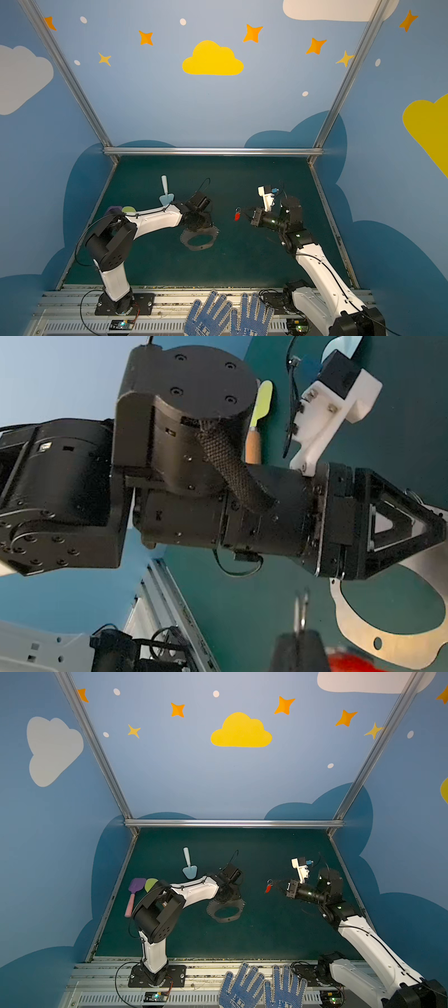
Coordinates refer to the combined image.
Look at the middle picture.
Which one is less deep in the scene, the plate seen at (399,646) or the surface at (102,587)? The nearer one is the plate seen at (399,646).
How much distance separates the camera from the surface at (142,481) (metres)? The camera is 0.236 metres from the surface at (142,481).
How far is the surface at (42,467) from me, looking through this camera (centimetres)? 23.1 centimetres.
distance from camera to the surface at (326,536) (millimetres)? Looks like 240 millimetres.
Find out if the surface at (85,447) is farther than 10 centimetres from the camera yes
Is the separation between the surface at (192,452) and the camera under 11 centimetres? no
